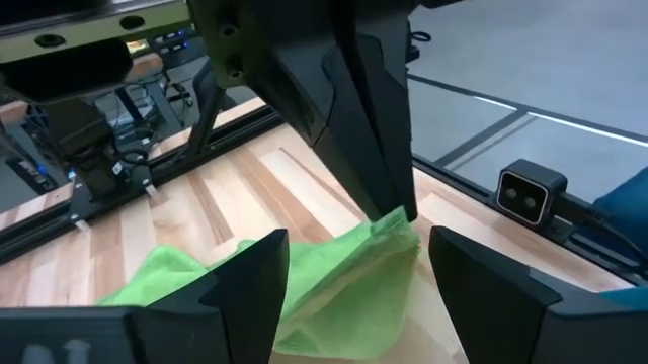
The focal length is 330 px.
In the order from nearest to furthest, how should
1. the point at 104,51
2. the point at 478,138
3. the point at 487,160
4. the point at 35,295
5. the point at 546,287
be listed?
the point at 546,287 < the point at 104,51 < the point at 35,295 < the point at 487,160 < the point at 478,138

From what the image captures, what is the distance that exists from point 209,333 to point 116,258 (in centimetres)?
45.1

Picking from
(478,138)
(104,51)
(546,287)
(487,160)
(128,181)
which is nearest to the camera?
(546,287)

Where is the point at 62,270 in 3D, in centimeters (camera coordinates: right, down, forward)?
(-34.8, 11.2, 42.6)

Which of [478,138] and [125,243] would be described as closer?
[125,243]

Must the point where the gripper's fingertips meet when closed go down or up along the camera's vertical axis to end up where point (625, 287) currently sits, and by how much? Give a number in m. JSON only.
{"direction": "down", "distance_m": 0.058}

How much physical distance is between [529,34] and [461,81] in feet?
3.257

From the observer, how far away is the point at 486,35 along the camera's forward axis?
3.033 meters

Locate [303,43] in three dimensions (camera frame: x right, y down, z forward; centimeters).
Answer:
(-0.6, -3.6, 8.4)

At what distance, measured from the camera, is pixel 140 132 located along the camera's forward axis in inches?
98.25

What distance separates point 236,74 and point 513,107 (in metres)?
2.290

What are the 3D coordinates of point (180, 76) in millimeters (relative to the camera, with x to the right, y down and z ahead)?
(-1332, -993, 2967)

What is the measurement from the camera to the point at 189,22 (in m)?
0.100

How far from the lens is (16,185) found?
2.641 metres

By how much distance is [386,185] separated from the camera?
0.301 feet

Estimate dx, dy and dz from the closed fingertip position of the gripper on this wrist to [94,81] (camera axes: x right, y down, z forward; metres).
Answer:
(-0.089, -0.054, 0.001)

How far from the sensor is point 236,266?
76 millimetres

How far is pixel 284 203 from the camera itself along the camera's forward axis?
16.73 inches

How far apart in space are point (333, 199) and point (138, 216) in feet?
0.979

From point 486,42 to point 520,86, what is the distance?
0.960 meters

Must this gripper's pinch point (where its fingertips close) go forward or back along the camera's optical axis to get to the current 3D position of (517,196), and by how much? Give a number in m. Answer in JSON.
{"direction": "forward", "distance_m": 0.187}

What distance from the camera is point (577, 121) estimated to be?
1.756 metres

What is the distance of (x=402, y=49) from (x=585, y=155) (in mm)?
1901

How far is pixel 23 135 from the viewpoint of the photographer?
4.600 feet

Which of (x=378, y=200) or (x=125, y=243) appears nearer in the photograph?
(x=378, y=200)

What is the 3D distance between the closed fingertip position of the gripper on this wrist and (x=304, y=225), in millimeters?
277

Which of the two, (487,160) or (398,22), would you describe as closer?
(398,22)
